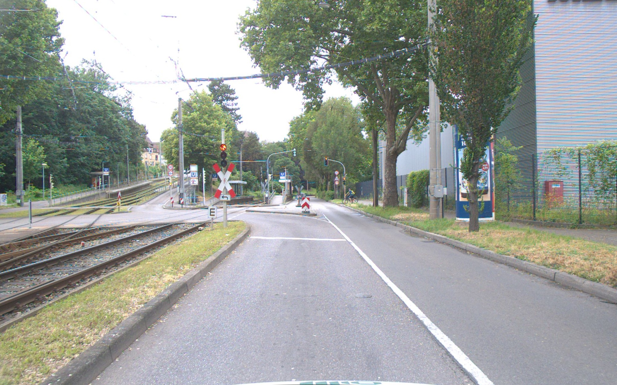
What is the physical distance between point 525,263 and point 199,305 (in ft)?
22.9

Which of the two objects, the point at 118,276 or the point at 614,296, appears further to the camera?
the point at 118,276

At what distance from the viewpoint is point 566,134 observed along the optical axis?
26.5 m

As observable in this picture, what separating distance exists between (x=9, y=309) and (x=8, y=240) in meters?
11.9

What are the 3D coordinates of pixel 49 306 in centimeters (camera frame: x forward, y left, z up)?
(742, 377, -160)

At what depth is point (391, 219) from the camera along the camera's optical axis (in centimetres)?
2717

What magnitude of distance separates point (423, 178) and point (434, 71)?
23189 mm

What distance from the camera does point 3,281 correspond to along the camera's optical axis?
954cm

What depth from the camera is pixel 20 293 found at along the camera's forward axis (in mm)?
7733

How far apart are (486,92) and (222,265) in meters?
9.42

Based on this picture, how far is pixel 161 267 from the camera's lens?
30.0 feet

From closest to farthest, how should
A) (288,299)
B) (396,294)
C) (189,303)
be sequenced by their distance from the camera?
1. (189,303)
2. (288,299)
3. (396,294)

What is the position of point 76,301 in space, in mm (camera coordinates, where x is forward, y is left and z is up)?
(6741, 3078, -1387)

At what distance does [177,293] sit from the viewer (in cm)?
684

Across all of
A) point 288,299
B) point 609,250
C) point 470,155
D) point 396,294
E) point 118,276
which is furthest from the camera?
point 470,155

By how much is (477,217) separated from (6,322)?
50.3 ft

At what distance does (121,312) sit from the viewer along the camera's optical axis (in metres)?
5.88

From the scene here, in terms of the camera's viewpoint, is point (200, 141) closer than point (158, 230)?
No

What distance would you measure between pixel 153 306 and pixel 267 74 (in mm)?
20681

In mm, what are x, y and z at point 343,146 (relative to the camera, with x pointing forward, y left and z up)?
(79293, -4604, 6302)

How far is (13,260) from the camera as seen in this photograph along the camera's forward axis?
13086mm

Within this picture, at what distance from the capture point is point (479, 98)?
595 inches

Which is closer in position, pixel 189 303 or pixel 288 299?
pixel 189 303
